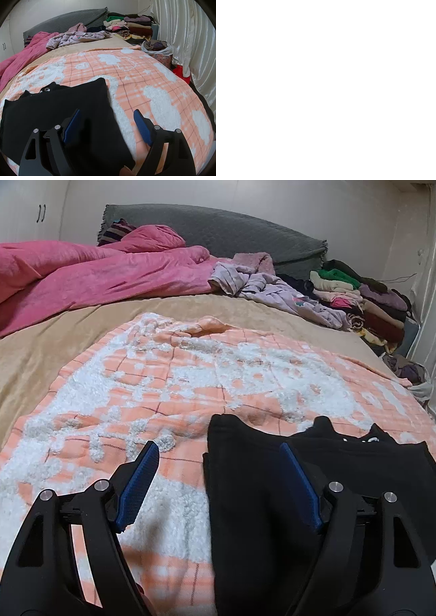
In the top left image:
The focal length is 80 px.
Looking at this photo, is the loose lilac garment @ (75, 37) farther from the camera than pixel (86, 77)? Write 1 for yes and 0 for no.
1
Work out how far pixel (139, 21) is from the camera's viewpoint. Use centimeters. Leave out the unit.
110.3
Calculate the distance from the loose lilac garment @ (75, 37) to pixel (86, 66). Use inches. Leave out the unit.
24.9
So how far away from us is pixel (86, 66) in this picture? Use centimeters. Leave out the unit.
32.3
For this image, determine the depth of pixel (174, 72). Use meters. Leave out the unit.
0.990
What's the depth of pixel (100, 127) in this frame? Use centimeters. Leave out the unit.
13.3
